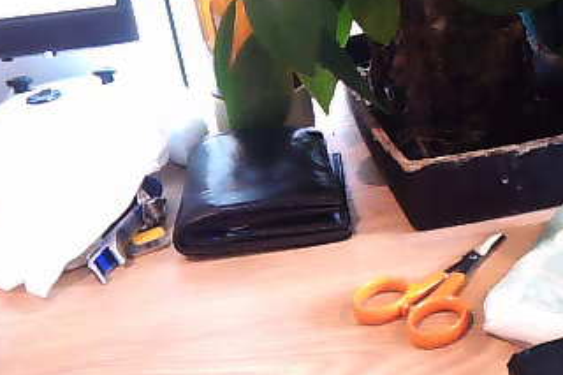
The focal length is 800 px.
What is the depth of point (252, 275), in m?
0.409
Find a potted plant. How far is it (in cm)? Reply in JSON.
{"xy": [470, 111], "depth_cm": 47.9}
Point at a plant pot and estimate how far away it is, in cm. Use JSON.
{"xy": [442, 191], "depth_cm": 41.2}
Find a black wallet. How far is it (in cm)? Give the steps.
Position in the image: (266, 198)
Edges: (182, 197), (344, 187)
Size in the image = √((344 − 182)² + (197 − 187)²) = 162 px
True size ≈ 8.8 cm
Depth = focal length × true size / size in the image = 800 × 8.8 / 162 = 43.5 cm
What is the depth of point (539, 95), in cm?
48.8
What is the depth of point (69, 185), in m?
0.433
